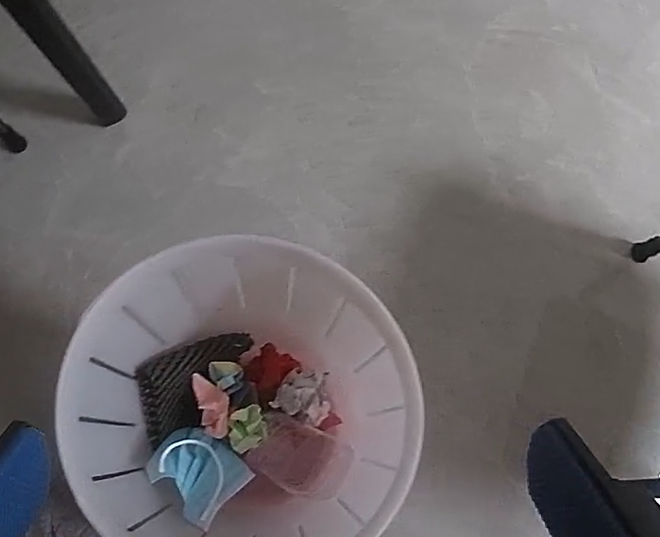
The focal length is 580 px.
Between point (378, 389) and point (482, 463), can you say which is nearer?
point (378, 389)

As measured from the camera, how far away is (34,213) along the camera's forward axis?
951mm

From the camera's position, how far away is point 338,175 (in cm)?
98.5

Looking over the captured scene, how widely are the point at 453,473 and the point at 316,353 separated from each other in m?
0.420

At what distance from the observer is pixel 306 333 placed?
549 mm

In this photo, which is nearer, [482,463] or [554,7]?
[482,463]

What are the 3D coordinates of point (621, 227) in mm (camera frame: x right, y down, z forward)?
(540, -75, 981)

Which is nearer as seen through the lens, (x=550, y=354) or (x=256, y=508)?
(x=256, y=508)

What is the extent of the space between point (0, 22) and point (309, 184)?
809mm

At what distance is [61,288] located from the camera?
916 millimetres

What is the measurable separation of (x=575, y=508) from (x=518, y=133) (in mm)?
1021

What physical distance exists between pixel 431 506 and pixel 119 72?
0.953 metres

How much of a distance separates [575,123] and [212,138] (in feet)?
2.244

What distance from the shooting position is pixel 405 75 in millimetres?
1045

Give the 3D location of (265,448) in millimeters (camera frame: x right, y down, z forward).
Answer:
(-61, 175, 548)

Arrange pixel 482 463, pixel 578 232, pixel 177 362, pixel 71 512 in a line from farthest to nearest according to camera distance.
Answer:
pixel 578 232, pixel 482 463, pixel 71 512, pixel 177 362

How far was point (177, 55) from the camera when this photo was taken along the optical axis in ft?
3.425

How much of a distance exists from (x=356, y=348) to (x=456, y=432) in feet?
1.585

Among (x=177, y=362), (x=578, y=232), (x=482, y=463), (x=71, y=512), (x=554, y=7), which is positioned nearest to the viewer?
(x=177, y=362)

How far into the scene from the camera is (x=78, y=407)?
38.7 cm

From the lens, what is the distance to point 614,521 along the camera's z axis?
3.11 inches

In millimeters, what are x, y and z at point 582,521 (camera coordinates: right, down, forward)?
(44, 43, 87)

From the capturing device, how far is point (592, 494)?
0.086 metres
